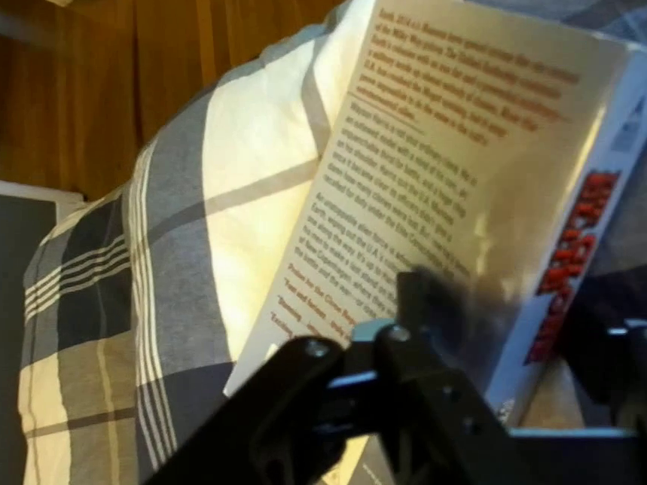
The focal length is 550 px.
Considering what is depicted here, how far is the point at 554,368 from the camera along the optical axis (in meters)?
0.15

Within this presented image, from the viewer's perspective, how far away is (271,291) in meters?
0.23

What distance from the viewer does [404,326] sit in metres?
0.13

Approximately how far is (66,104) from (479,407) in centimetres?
254.0

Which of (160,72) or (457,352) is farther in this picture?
(160,72)

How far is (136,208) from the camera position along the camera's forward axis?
34.7cm

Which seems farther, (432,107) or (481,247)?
(432,107)

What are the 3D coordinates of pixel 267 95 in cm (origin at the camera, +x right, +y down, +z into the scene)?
(-2.6, -7.1, 27.4)

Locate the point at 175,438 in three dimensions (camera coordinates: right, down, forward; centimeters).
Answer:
(-7.6, 10.2, 29.6)

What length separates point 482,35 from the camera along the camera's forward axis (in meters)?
0.16

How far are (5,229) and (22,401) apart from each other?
1.46 m

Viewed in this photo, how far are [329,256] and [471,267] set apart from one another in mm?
64

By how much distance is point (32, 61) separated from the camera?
2619 mm

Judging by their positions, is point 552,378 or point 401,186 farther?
point 401,186

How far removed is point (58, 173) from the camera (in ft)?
7.69

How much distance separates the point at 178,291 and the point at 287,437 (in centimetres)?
20.9

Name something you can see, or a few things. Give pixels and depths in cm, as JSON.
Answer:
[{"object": "thick paperback book", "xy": [456, 130], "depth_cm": 16.0}]

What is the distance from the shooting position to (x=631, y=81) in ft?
0.41
